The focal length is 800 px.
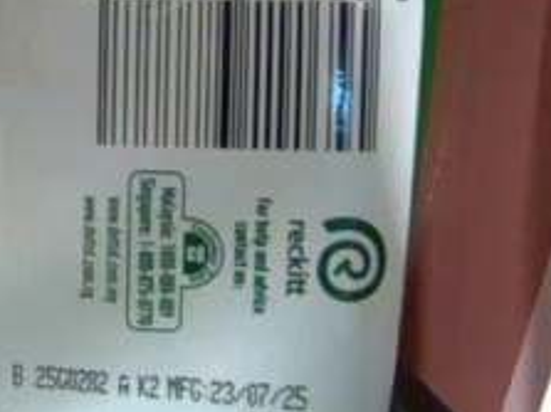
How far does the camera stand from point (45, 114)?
65 millimetres

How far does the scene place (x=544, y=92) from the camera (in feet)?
0.643

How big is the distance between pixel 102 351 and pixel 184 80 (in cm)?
2.5

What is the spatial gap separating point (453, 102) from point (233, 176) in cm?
13.9

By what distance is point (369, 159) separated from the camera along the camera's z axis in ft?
0.228

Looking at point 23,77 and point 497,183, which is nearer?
point 23,77

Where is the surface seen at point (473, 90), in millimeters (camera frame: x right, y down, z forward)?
(44, -27, 197)

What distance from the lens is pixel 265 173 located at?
0.069 meters

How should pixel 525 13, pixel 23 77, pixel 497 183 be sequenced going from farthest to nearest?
pixel 497 183 → pixel 525 13 → pixel 23 77

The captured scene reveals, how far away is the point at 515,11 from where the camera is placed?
0.611 ft

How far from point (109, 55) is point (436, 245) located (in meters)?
0.164

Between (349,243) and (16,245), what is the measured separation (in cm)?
2.9

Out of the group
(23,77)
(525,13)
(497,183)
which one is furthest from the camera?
(497,183)

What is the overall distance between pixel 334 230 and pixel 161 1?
0.024 meters

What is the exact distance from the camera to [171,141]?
0.067 m

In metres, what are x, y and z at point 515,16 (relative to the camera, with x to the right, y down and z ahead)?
(0.052, -0.042, 0.187)

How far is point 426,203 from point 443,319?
37mm

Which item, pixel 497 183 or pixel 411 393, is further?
pixel 497 183

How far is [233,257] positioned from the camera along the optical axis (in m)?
0.070

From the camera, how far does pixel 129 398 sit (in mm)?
73

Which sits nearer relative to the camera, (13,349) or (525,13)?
(13,349)

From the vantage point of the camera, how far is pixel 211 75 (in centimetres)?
6.6

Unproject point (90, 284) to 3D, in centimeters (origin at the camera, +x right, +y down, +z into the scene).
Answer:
(-1.6, 0.7, 7.0)
